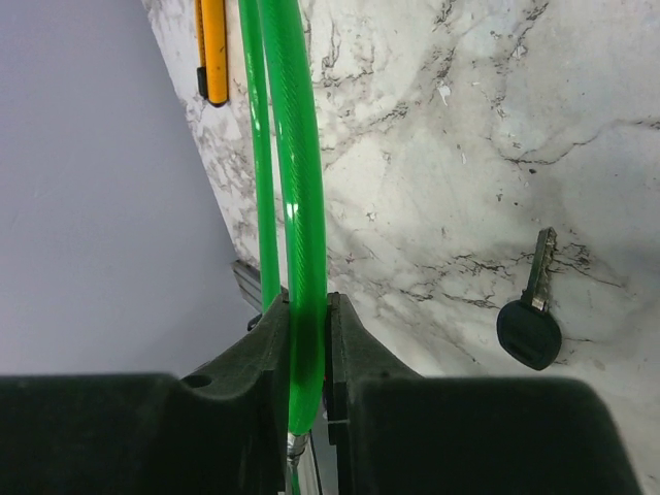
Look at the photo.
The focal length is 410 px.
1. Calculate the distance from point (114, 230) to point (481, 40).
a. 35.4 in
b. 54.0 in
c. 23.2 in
c
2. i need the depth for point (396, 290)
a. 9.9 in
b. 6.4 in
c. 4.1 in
a
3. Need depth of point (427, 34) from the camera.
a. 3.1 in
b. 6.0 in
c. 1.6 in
b
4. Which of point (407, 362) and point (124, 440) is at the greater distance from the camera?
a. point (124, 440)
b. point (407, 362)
b
